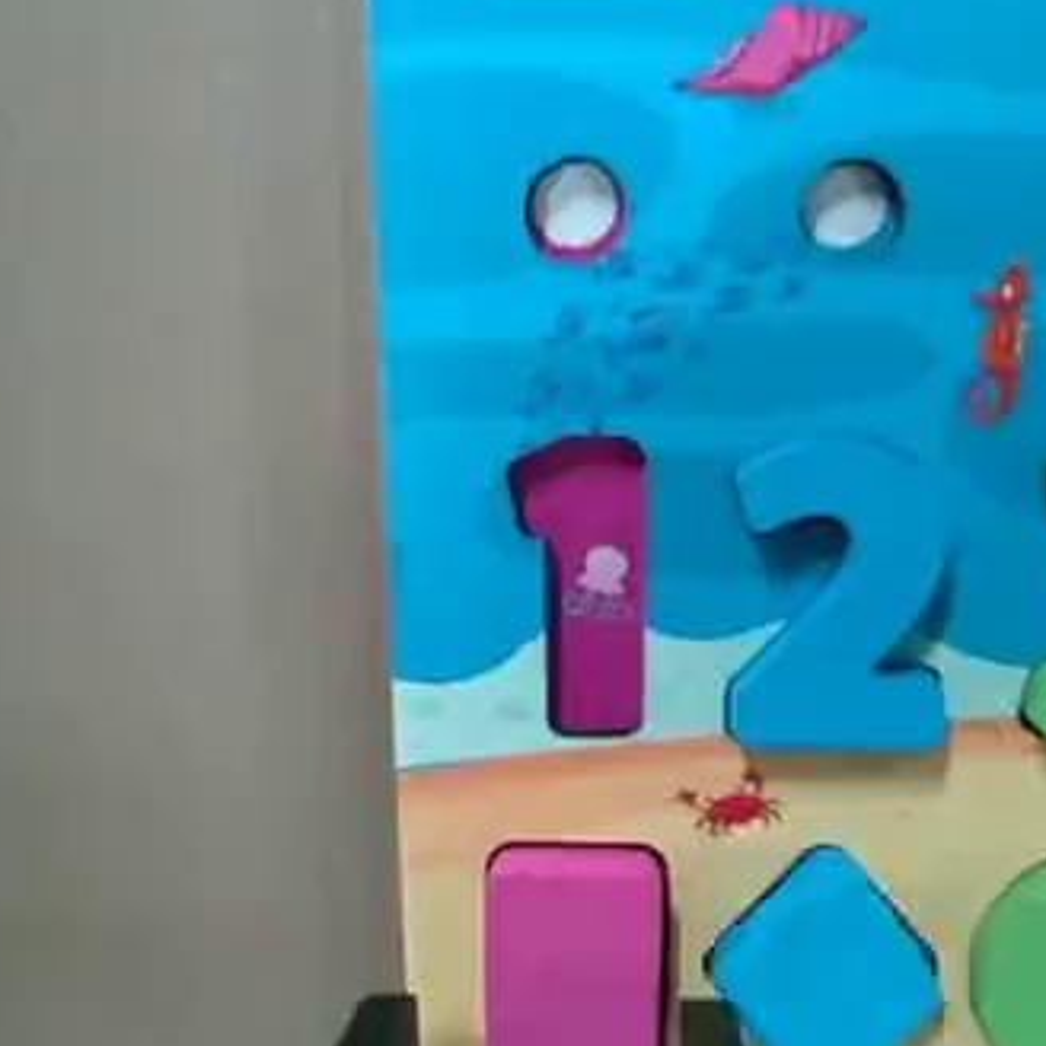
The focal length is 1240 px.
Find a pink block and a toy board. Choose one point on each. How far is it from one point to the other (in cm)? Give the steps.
Pink block: at (572, 913), depth ~ 16.1 cm
Toy board: at (1006, 365), depth ~ 14.8 cm
Offset in the image plane ~ 8.6 cm
Depth offset = 16.1 - 14.8 = 1.3 cm
Distance = sqrt(offset in the image plane**2 + depth offset**2) = sqrt(8.6**2 + 1.3**2) = 8.7 cm
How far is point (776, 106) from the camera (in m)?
0.143
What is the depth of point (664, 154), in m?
0.144
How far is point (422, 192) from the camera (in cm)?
14.6
